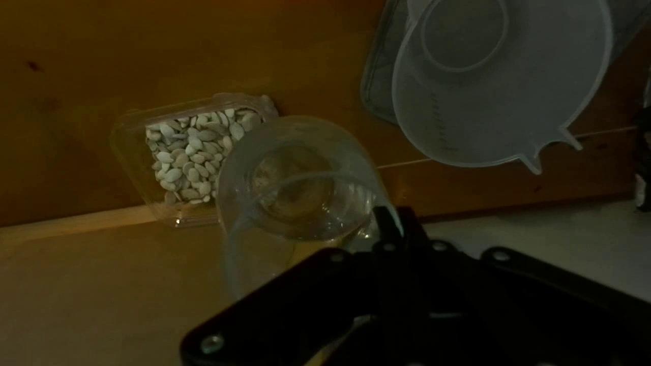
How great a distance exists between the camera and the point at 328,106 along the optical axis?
406 mm

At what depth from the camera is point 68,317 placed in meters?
0.383

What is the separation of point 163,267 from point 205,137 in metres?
0.150

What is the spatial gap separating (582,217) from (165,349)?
47.1 centimetres

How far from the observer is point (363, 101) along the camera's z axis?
1.286 ft

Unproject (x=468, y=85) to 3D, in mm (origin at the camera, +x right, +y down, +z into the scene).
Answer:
(133, -95, 354)

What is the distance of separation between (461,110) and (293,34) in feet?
0.578

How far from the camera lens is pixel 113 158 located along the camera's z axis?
1.601 ft

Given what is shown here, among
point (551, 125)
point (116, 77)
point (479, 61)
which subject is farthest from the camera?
point (116, 77)

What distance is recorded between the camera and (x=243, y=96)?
0.403 metres

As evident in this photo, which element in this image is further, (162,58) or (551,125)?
(162,58)

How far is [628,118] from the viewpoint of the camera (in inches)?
14.85

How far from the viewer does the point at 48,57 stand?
41.3 cm

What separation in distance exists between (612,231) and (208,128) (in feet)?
1.515

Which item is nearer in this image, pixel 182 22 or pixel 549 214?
pixel 182 22

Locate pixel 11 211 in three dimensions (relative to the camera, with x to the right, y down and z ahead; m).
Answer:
(-0.485, 0.039, 0.574)

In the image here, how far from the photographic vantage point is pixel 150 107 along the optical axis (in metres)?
0.435
